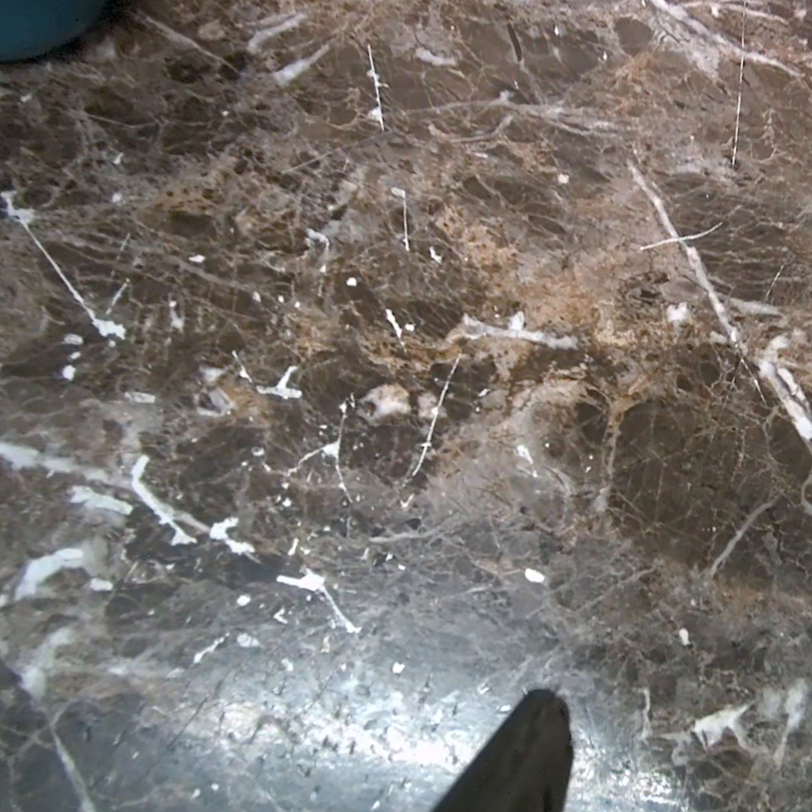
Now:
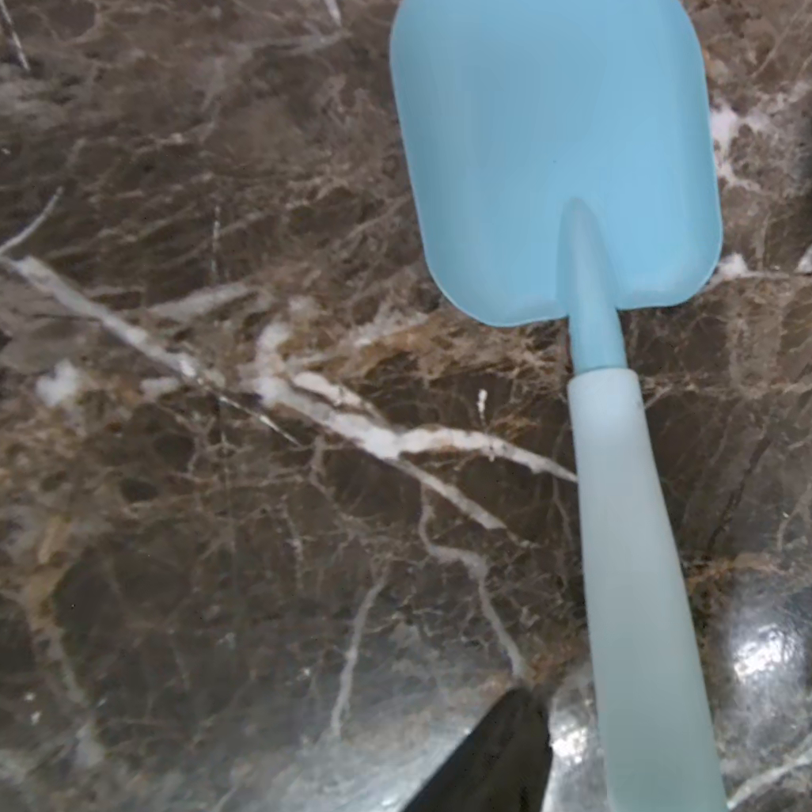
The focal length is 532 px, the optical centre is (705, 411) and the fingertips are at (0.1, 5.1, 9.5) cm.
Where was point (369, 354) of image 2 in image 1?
out of view
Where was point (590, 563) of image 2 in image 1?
out of view
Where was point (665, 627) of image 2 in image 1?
out of view
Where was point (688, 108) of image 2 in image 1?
out of view
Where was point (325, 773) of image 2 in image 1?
[696, 592]
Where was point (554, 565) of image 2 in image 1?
out of view
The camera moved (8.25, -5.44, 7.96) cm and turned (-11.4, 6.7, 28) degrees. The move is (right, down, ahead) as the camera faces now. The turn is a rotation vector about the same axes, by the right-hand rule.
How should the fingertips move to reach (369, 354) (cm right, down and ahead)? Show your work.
Match in image 1: out of view, so can't triangulate
Depth ≈ 13.0 cm
Right of the camera = (x - centre x) · depth / focal length = (369 - 705) · 13.0 / 532 = -8.2 cm
Down from the camera = (y - centre y) · depth / focal length = (354 - 411) · 13.0 / 532 = -1.4 cm
Offset = (right, down, depth) - fingertips = (-8.2, -1.4, 13.0) - (0.1, 5.1, 9.5) = (-8.3, -6.5, 3.5) cm
Would the fingertips close on that exact spot? no
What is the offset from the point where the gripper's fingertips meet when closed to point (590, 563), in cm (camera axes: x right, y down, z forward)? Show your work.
Match in image 1: out of view, so can't triangulate
Depth ≈ 12.1 cm
Right of the camera ≈ -2.6 cm
Down from the camera ≈ 3.2 cm
Offset = (right, down, depth) - fingertips = (-2.6, 3.2, 12.1) - (0.1, 5.1, 9.5) = (-2.7, -1.9, 2.6) cm
Would the fingertips close on that exact spot? no
